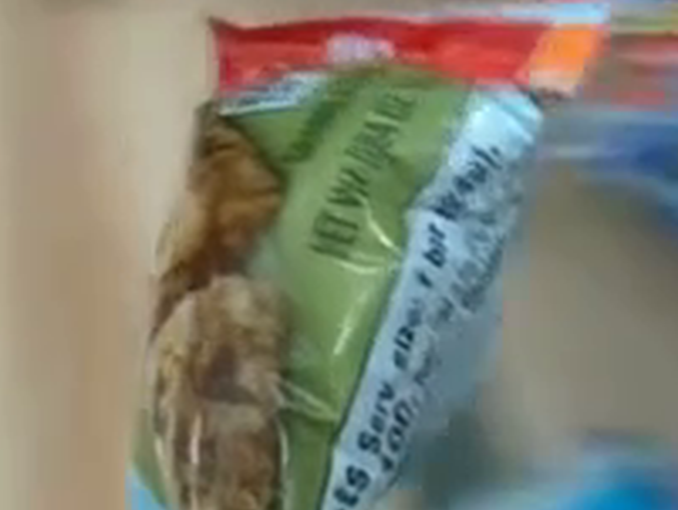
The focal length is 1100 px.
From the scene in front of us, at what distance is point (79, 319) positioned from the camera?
0.897 ft

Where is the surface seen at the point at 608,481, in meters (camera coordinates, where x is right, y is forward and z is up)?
(0.047, 0.203, -0.041)

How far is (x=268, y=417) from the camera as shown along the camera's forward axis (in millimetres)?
92

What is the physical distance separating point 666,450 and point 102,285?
0.138 metres

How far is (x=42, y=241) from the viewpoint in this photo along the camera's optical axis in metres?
0.289

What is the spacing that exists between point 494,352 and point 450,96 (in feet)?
0.454

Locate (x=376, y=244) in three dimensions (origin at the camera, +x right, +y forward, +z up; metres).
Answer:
(0.003, 0.101, 0.001)

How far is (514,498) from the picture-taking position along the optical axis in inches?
8.48

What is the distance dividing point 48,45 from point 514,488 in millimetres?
191

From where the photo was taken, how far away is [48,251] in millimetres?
287

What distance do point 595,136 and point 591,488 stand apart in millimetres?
86

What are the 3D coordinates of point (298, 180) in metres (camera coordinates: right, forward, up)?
(-0.004, 0.105, 0.007)

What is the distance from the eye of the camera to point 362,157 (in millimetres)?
106

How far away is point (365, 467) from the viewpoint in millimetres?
96

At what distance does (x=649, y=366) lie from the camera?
23.4 cm

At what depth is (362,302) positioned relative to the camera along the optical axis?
0.098 metres
